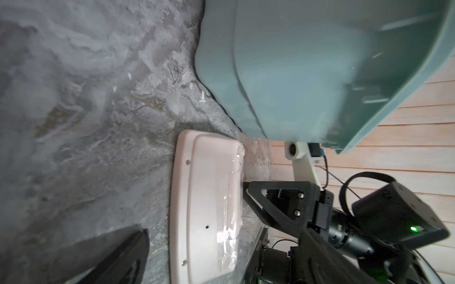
Is the gap between the fingertips and the calculator at pixel column 207, row 196 smaller than 3 centimeters? Reply YES or NO.
NO
